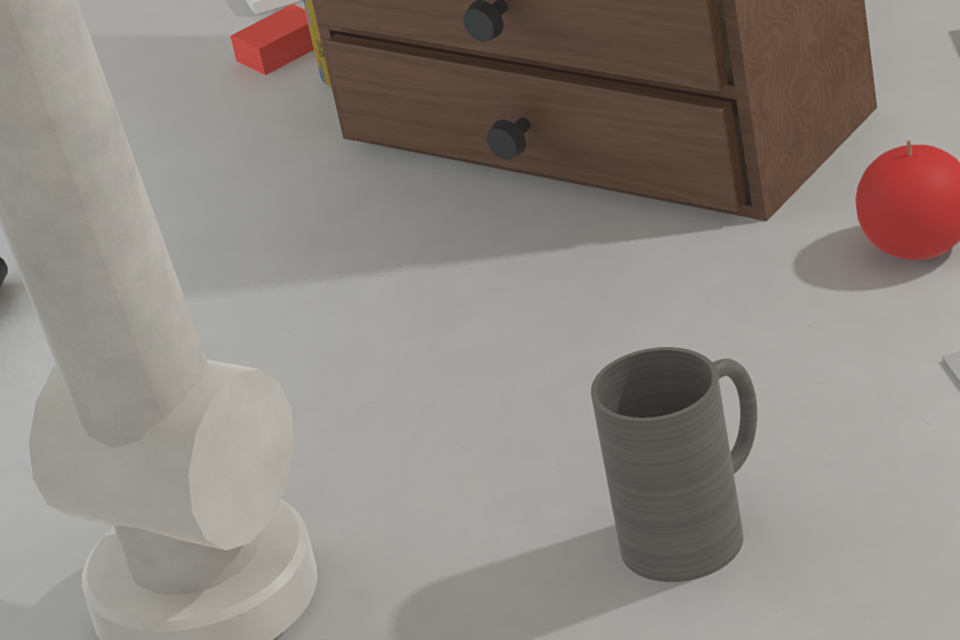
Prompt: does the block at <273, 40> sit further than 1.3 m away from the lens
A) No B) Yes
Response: B) Yes

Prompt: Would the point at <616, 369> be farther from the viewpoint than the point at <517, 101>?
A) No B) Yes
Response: A) No

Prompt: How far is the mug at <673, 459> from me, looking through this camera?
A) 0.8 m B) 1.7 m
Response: B) 1.7 m

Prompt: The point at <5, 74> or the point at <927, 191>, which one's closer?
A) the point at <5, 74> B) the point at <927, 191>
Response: A) the point at <5, 74>

